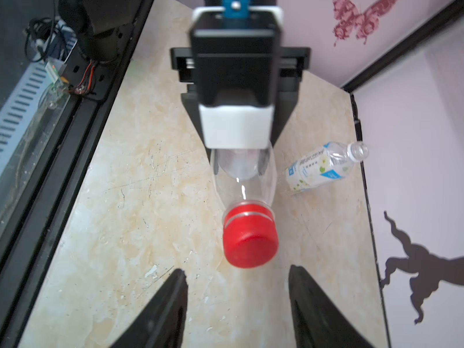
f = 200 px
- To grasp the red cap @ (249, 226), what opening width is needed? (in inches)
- 1.2 inches.
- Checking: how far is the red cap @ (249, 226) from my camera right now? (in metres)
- 0.106 metres.
